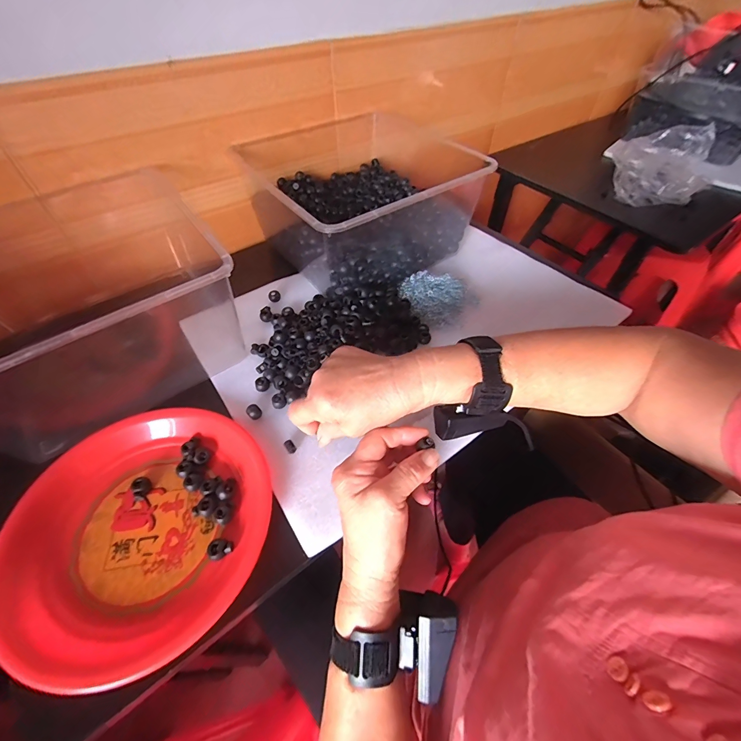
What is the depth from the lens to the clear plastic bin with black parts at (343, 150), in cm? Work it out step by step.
Edges: (259, 223), (497, 163)
Actual size across the line of sight ≈ 39.2 cm
Size in pixels = √((497 - 259)² + (223 - 163)²) = 245 px
Focal length ≈ 360 px
Distance from the camera = focal length · actual size / size in pixels = 360 · 39.2 / 245 = 57.6 cm
